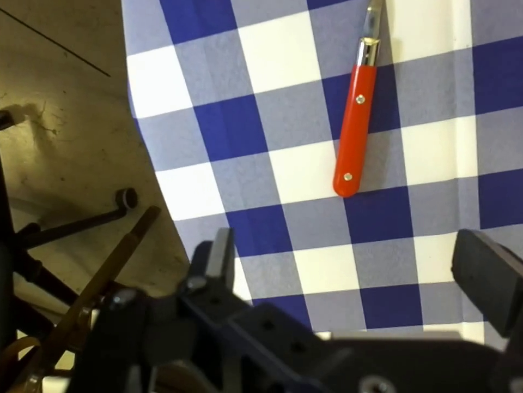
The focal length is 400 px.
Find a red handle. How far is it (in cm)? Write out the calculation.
Pixel: (357, 111)
Edge pixels: (344, 196), (365, 65)
Apparent size = sqrt((365 - 344)**2 + (196 - 65)**2) = 133 px
Actual size ~ 8.7 cm
Distance = focal length * actual size / apparent size = 400 * 8.7 / 133 = 26.2 cm
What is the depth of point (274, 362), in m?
0.083
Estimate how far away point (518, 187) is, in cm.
26.7
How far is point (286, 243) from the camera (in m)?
0.312
